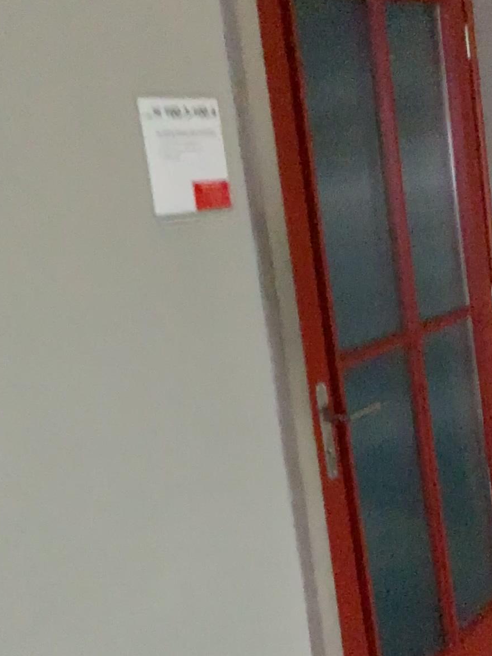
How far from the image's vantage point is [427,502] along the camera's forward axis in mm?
2629

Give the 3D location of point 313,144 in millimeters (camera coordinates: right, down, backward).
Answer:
(154, -415, -2039)

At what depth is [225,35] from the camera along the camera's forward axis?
5.72 ft

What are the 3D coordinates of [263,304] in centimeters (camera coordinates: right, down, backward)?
(4, -5, -181)

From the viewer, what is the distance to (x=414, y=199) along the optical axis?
8.08ft

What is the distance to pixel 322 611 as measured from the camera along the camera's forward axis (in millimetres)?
1890

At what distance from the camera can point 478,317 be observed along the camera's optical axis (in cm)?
275

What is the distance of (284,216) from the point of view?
1.89m

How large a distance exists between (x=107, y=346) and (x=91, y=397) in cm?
9

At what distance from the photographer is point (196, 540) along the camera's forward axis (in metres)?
1.65

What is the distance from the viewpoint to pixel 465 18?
8.82 feet

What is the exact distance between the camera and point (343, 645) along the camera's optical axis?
197 cm

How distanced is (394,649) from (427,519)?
395mm

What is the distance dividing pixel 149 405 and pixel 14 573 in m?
0.37

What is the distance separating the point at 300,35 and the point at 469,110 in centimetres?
84

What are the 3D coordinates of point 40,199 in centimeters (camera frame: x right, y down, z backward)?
(-32, -20, -141)

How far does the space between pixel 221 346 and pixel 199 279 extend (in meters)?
0.14
